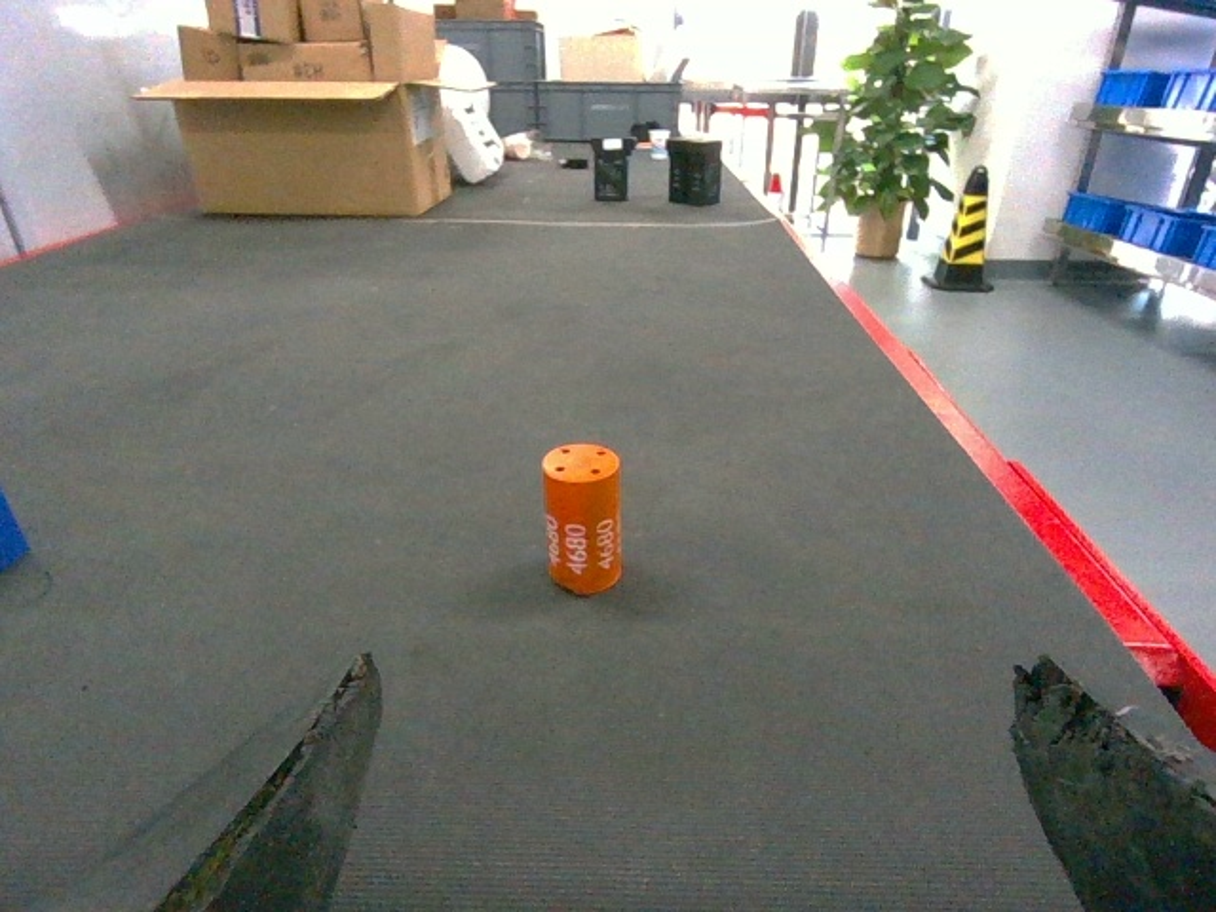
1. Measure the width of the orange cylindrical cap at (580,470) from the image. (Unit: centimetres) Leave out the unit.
4.2
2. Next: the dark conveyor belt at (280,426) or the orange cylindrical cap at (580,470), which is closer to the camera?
orange cylindrical cap
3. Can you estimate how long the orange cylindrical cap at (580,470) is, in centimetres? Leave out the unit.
8.8
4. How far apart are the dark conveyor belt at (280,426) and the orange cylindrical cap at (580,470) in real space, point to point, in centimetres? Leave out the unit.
36.5
